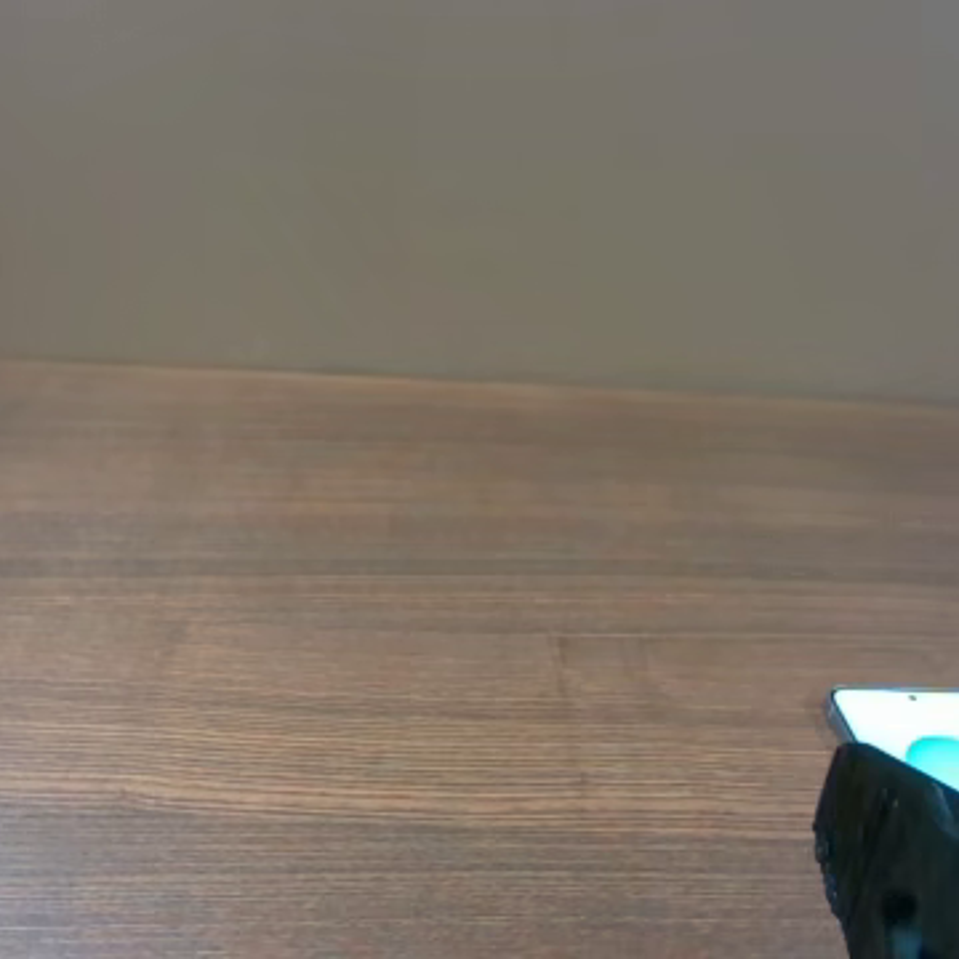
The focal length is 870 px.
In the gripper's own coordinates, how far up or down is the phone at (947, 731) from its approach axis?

Down 6.4 inches

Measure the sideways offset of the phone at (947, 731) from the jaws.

Right 8.3 inches

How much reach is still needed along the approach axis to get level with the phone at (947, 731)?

7.4 inches

